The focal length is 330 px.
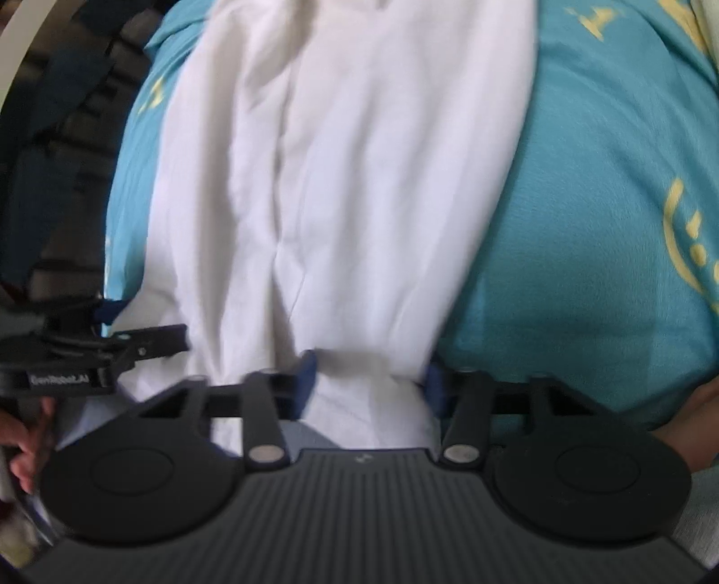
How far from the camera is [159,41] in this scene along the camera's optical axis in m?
0.302

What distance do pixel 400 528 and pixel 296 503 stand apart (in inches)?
0.64

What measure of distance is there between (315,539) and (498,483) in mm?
31

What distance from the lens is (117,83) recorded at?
95.1cm

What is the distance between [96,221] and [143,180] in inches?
48.61

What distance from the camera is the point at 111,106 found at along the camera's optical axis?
40.55 inches

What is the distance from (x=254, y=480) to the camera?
0.047 m

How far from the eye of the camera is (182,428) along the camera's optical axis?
2.26 inches

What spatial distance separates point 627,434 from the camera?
0.050 m

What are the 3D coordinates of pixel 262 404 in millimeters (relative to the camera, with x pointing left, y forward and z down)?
(27, 79, 32)

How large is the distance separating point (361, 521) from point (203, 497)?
25 millimetres

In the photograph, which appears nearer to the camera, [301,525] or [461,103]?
[301,525]

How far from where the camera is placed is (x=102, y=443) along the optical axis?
0.046m

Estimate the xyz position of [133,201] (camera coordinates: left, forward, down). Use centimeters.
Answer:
(23.6, 27.2, -8.1)

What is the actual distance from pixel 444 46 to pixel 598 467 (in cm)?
18.4

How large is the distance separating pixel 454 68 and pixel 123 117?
146.0 cm

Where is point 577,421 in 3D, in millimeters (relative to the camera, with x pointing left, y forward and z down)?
(-46, 58, 30)

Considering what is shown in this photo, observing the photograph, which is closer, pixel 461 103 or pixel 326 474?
pixel 326 474

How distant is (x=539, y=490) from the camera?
0.041 metres

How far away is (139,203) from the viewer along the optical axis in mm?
266
